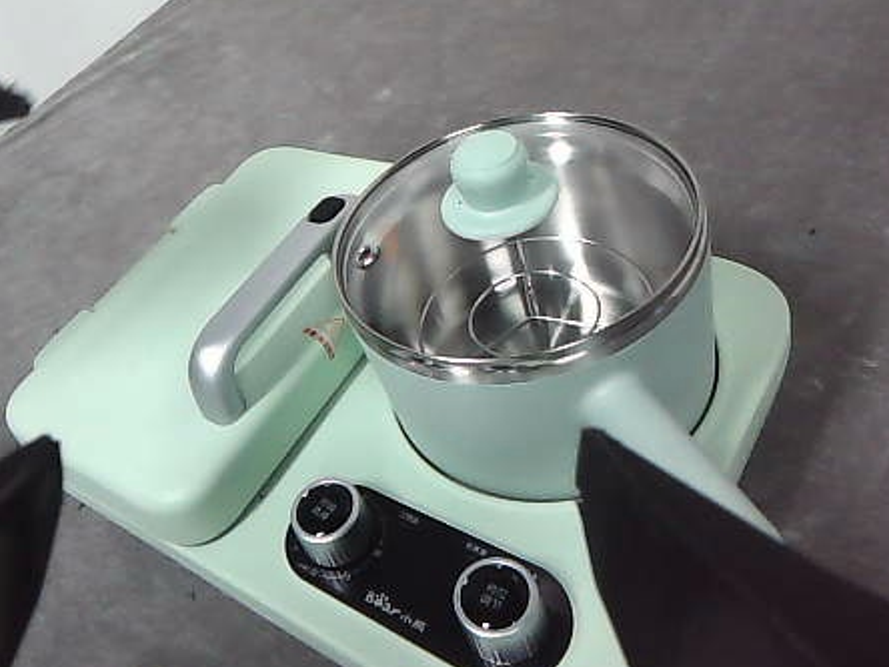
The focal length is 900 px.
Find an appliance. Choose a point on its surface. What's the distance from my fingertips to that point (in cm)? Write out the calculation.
Where the fingertips would meet: at (325, 462), depth ~ 12.3 cm
Appliance: at (233, 403), depth ~ 43.1 cm
Forward = object depth - fingertip depth = 43.1 - 12.3 = 30.8 cm
Right of the fingertips ~ -4.2 cm
Down from the fingertips ~ 4.6 cm
Total distance = sqrt(forward**2 + right**2 + down**2) = sqrt(30.8**2 + (-4.2)**2 + 4.6**2) = 31.4 cm
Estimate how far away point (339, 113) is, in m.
0.788
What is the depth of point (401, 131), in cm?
73.7
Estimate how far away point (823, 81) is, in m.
0.608
